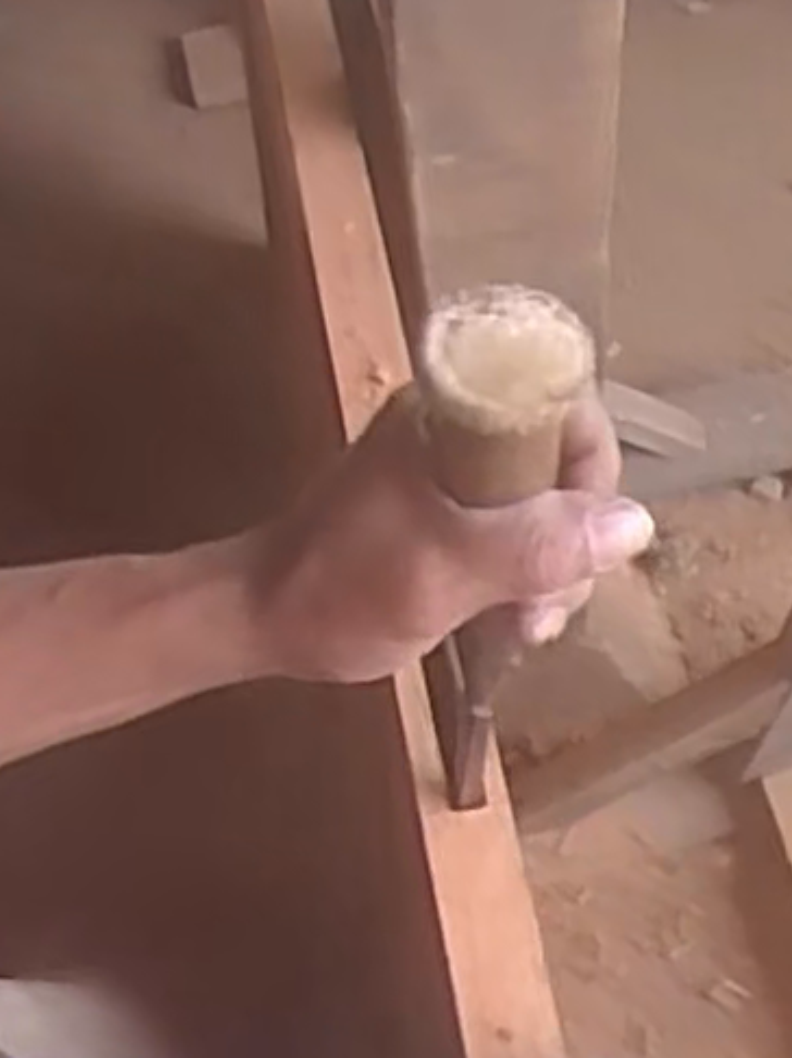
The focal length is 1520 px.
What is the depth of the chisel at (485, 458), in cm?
51.0
